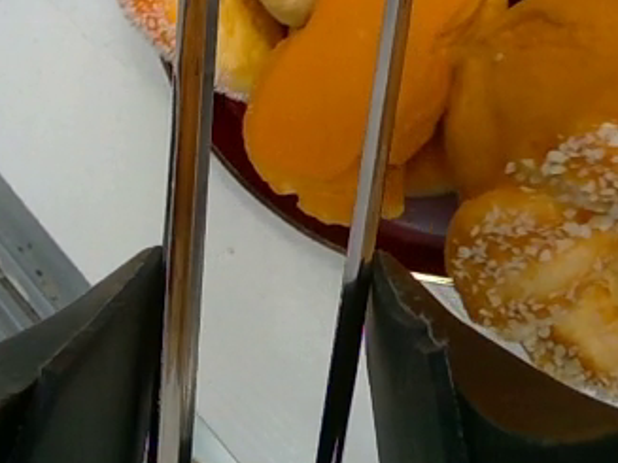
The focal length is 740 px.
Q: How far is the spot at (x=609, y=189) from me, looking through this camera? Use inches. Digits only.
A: 6.5
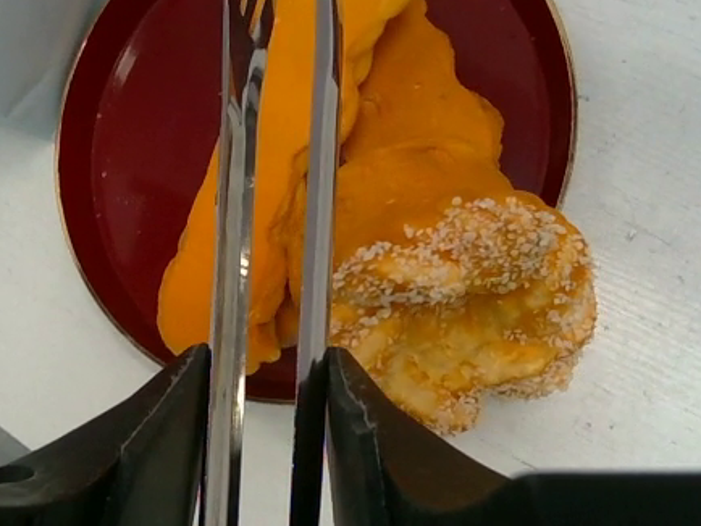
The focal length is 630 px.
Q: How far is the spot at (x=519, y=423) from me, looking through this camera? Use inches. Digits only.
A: 13.2
